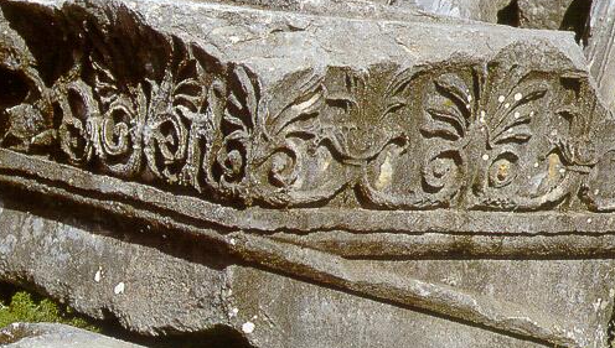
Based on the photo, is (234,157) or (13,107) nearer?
(234,157)

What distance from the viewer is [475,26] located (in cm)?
365

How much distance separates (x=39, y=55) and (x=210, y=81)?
702 millimetres

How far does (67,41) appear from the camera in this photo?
12.0 ft

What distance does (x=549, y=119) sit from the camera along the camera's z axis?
367 cm

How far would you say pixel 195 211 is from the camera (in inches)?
133

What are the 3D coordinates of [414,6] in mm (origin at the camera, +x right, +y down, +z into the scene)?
(442, -691, 4983)

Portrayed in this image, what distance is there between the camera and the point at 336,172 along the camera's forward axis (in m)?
3.41

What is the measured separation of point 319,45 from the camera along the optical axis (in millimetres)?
3348

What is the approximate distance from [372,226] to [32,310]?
1.10 metres

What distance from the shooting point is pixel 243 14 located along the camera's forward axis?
3396 mm

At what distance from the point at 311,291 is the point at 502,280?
0.66m

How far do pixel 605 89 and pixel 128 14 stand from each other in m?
2.41

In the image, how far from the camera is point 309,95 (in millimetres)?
3290

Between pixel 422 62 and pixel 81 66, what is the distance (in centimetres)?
104

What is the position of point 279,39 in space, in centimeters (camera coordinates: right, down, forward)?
(-8, -37, 335)

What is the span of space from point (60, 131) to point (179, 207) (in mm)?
564

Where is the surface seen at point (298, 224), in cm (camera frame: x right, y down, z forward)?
(-3, 14, 338)

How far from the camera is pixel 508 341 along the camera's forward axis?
12.2ft
